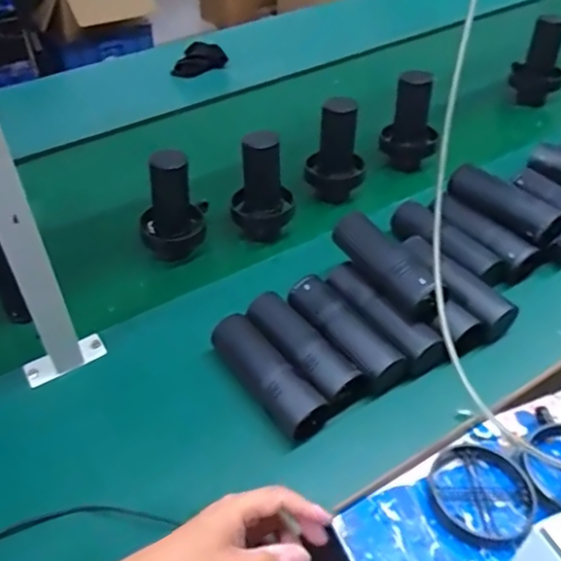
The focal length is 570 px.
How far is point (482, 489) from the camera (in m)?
0.58
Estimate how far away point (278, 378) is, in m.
0.64
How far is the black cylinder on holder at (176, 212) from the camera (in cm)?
82.9
